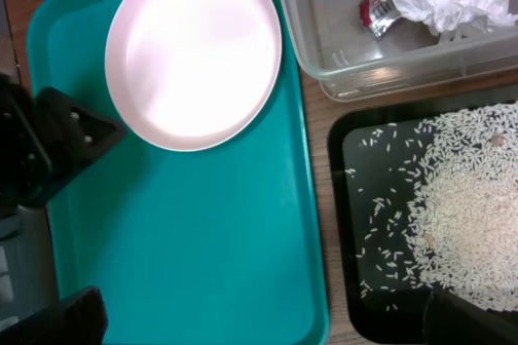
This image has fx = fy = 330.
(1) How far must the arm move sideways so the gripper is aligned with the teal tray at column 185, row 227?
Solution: 8.3 centimetres to the left
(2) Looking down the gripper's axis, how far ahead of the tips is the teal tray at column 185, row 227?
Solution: around 22.6 centimetres
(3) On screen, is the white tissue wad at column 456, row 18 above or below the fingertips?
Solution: above
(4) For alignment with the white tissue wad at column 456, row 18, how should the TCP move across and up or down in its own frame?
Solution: 12.9 centimetres to the right and 8.0 centimetres up
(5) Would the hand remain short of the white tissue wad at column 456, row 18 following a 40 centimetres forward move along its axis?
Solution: no
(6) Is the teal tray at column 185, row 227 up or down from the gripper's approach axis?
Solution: down
